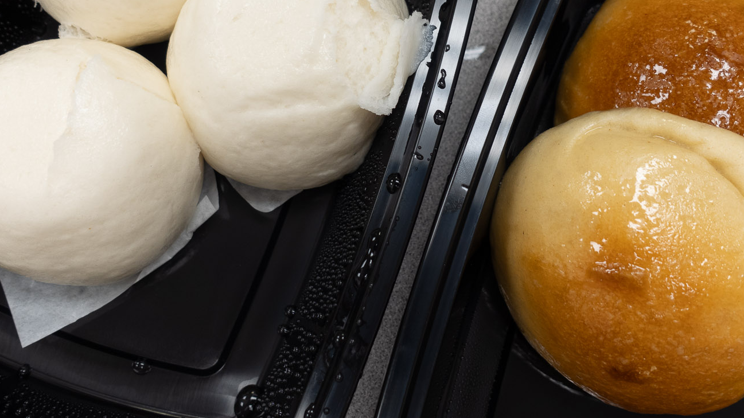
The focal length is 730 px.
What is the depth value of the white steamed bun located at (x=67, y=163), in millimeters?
182 mm
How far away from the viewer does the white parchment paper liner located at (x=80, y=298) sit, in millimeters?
215 mm
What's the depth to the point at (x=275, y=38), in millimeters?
185 mm
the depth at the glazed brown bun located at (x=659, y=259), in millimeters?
165 mm
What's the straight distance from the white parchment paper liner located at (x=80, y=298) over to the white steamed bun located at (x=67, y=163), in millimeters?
54 mm
